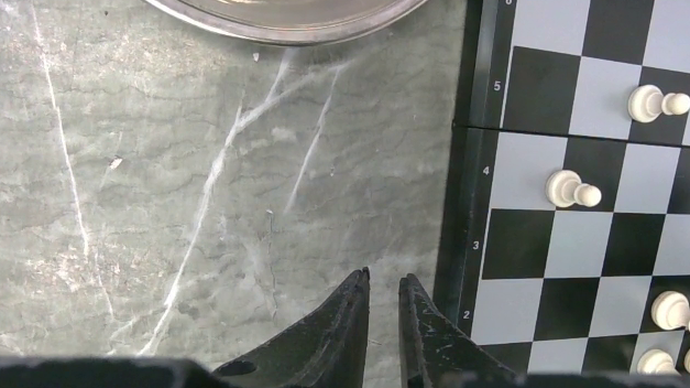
Swinging the camera to the left, is the white pawn located at (648, 103) lost from view earlier or later than the middle of the current shot?
earlier
With the camera held level facing south, which way from centre lies the small cream pawn located at (567, 191), west or east?
west
